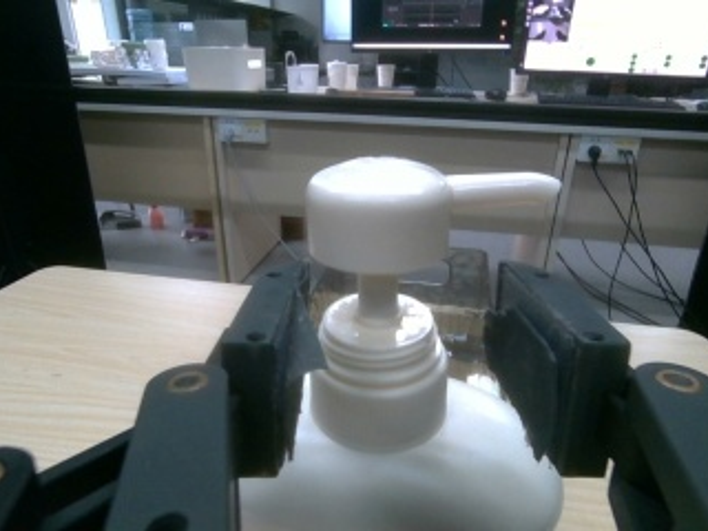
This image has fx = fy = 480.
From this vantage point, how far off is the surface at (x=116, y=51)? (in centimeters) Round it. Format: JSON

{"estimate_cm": 182}

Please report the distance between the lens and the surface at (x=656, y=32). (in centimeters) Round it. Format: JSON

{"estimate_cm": 154}

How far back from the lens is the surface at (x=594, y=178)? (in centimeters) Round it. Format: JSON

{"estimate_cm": 151}

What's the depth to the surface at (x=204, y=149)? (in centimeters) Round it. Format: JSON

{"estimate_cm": 169}

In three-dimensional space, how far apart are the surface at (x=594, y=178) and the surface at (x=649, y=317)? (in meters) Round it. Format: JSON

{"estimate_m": 0.59}

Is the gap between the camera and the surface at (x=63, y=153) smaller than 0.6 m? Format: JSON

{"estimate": false}

